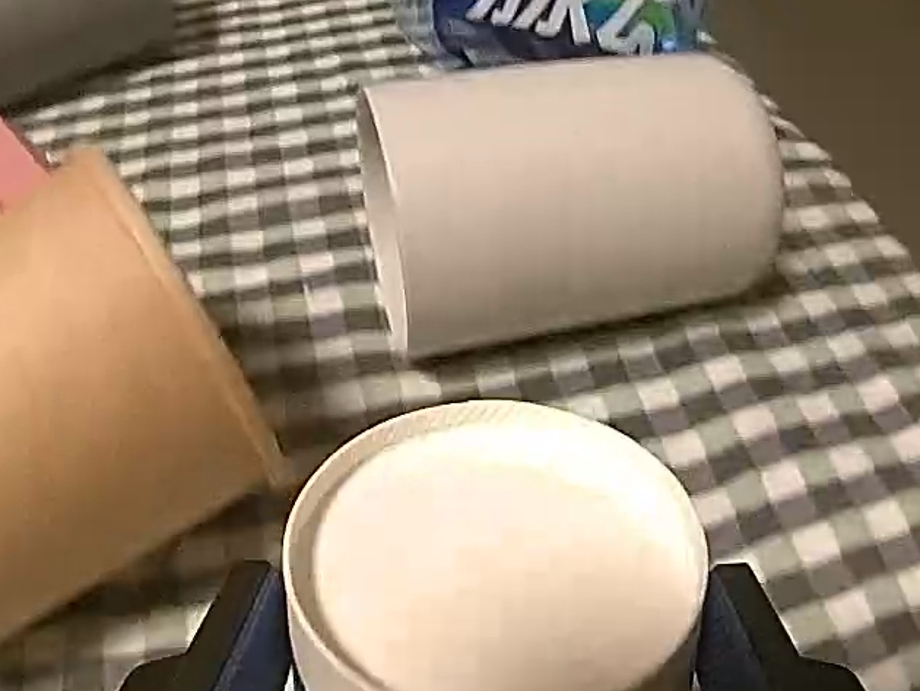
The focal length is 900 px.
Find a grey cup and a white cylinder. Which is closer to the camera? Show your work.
Grey cup: pixel (44, 21), depth: about 30.6 cm
White cylinder: pixel (577, 203), depth: about 20.1 cm
Comparison: 20.1 < 30.6
Answer: white cylinder
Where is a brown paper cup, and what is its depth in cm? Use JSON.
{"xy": [15, 422], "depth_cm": 13.7}
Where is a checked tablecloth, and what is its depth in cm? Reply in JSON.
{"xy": [818, 437], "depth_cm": 21.6}
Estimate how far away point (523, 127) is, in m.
0.198
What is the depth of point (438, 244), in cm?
19.4
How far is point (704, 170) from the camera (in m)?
0.206
